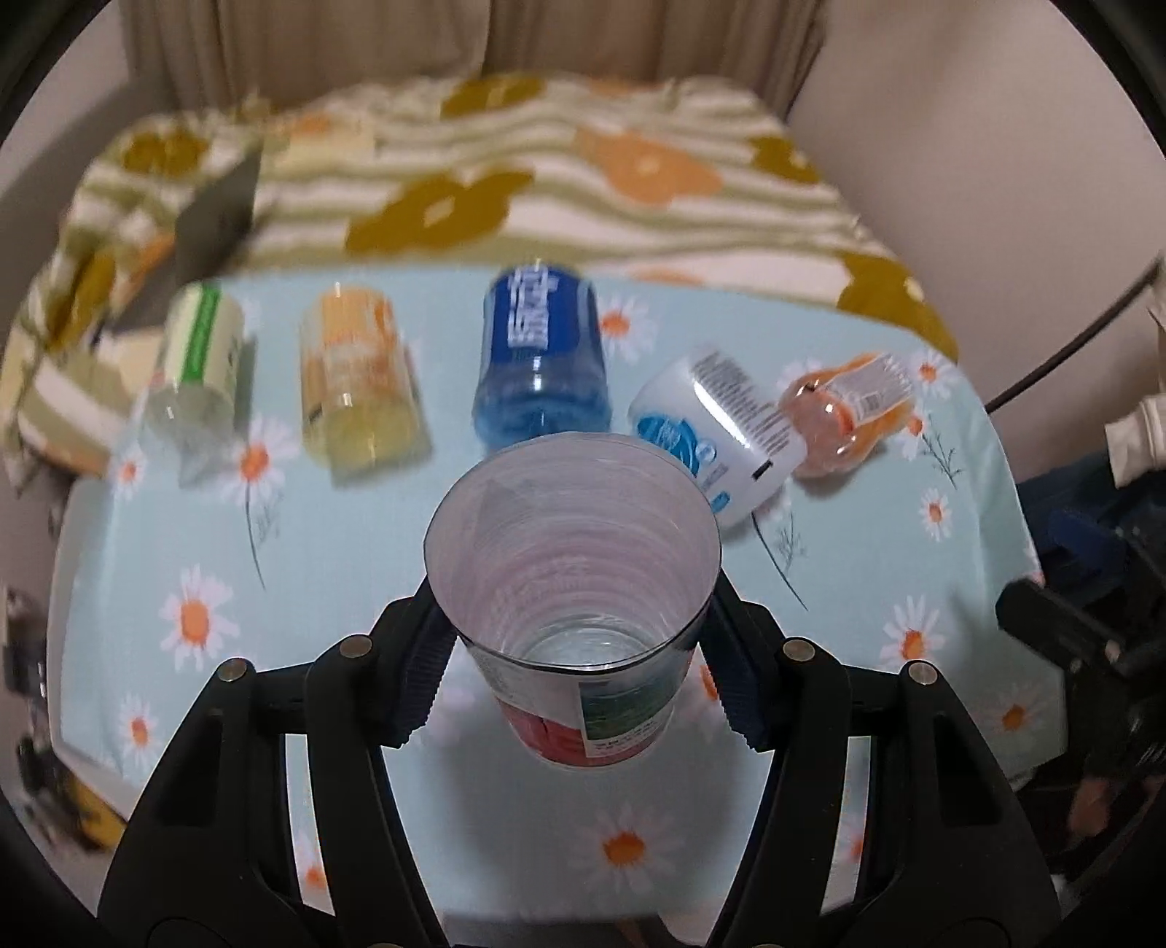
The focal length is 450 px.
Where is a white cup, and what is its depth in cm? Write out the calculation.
Location: (707, 431)
Edges: (662, 371), (776, 493)
Span in the image = √((776 - 662)² + (493 - 371)²) = 167 px
Actual span ≈ 8.5 cm
Depth = focal length · actual span / span in the image = 450 · 8.5 / 167 = 22.9 cm
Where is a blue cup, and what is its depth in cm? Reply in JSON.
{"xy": [544, 365], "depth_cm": 20.7}
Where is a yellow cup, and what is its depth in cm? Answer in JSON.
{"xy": [358, 380], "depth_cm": 19.1}
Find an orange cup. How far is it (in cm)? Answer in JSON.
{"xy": [853, 409], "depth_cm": 21.8}
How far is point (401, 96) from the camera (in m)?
0.847
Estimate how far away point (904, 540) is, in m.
0.241
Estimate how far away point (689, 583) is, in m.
0.078
